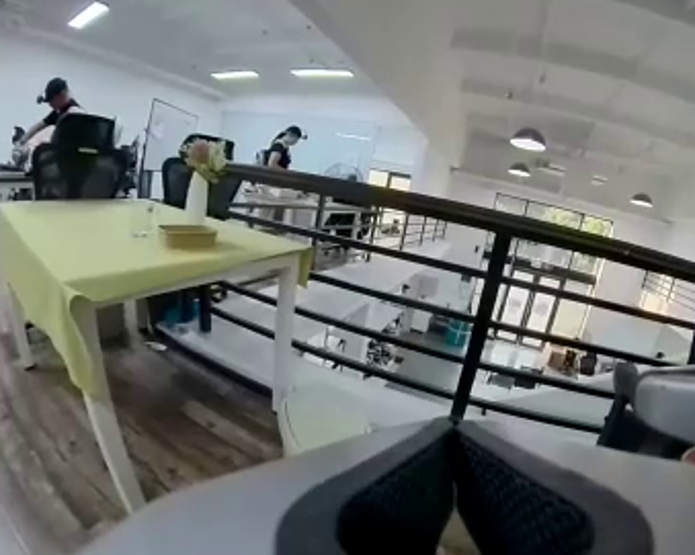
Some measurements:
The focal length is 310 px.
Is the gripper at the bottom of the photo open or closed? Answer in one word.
open
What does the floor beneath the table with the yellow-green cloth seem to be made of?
wood or wood-look planks
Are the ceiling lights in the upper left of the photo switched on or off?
switched on
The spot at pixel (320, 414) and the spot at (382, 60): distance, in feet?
10.1 feet
